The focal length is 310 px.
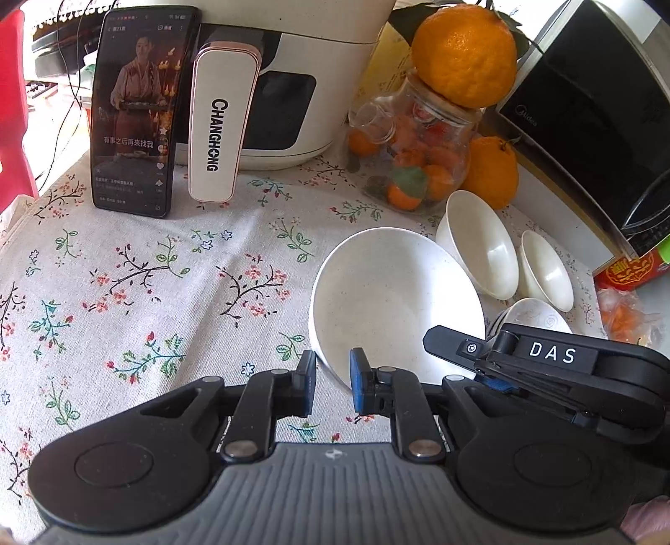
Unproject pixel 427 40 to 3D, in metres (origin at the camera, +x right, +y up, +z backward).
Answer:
(0.075, 0.192, -0.180)

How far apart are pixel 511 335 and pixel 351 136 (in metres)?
0.268

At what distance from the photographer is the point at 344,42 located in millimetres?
173

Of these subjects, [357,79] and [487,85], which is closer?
[487,85]

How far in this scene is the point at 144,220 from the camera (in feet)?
0.680

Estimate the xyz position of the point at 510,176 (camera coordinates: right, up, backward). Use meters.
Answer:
(0.224, 0.135, -0.328)

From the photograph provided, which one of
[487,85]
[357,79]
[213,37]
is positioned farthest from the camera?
[357,79]

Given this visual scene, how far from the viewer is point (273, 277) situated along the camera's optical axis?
0.223 m

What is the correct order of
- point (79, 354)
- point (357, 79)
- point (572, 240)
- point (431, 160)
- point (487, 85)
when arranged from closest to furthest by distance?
point (79, 354), point (487, 85), point (357, 79), point (431, 160), point (572, 240)

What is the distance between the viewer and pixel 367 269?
0.188m

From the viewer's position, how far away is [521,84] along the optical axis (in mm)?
272

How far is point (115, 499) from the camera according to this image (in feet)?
0.118

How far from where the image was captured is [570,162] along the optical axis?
32.7 cm

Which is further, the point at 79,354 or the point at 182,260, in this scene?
the point at 182,260

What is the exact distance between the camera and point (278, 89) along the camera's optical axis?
0.193 meters

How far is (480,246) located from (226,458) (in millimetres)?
328

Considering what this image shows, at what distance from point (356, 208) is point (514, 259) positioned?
178mm

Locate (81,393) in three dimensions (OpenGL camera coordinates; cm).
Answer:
(-15.5, -6.8, -13.7)

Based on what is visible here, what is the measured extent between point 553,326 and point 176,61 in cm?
40.1

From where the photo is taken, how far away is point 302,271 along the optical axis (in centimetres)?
23.5

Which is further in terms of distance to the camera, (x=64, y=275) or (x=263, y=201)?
(x=263, y=201)

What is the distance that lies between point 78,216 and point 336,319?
222 mm

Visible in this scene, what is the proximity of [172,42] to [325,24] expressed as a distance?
0.330 feet
